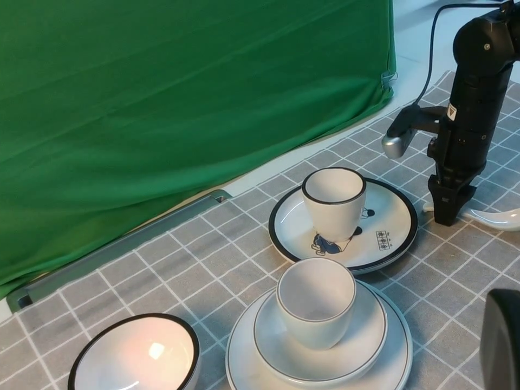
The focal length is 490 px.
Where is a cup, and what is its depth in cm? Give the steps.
Pixel: (317, 286)
Endpoints: (305, 345), (323, 258)
Apparent size = sqrt((323 - 305)^2 + (345 - 258)^2) = 89 px
Actual size ≈ 8.2 cm
Depth = focal length * actual size / apparent size = 490 * 8.2 / 89 = 45.1 cm
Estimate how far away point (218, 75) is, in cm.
66.5
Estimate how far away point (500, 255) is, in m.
0.587
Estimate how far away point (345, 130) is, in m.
0.840
